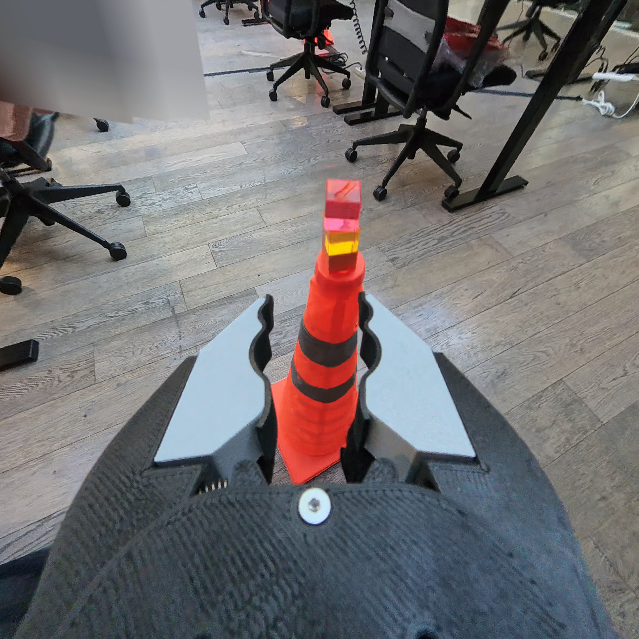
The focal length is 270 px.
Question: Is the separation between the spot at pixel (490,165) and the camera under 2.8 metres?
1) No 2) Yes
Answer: 2)

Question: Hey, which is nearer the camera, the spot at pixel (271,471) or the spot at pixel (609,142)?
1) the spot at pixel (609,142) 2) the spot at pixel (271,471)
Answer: 2)

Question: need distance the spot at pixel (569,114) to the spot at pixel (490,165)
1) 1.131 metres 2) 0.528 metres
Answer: 1)

